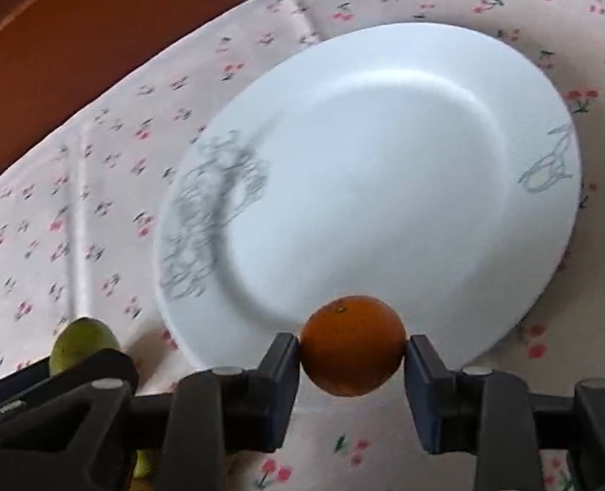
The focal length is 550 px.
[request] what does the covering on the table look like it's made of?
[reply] fabric, probably cloth
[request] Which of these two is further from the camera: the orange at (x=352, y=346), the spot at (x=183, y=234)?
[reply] The spot at (x=183, y=234) is farther.
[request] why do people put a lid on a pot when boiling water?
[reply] it keeps the heat in so the water boils faster.
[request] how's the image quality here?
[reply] a bit soft and slightly blurry
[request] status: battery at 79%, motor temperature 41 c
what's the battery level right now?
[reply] the battery is at 79%.
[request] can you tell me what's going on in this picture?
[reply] a black gripper is holding an orange over the edge of a white plate on a flowery tablecloth, with a greenish fruit partly visible at the left.
